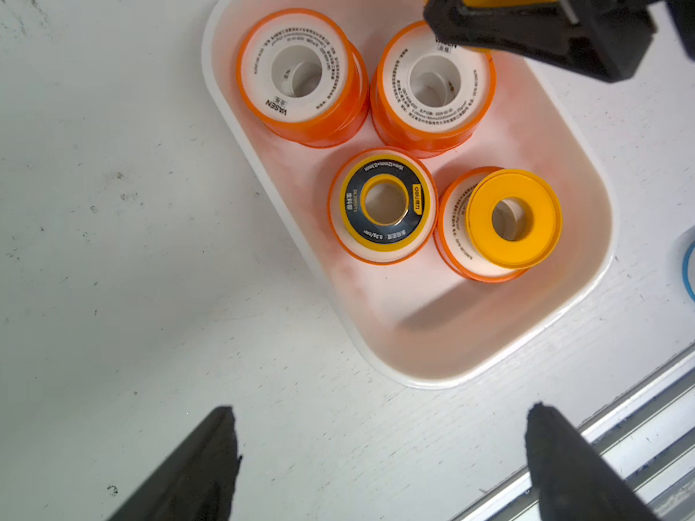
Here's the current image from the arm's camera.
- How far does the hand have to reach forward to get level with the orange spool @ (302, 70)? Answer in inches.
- 7.7 in.
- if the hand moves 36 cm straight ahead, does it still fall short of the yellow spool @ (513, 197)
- No.
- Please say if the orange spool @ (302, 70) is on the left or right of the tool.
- Left.
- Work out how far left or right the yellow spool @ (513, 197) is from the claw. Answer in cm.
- Right: 7.1 cm.
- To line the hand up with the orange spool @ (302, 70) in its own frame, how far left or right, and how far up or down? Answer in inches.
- Left: 2.3 in / up: 1.8 in.
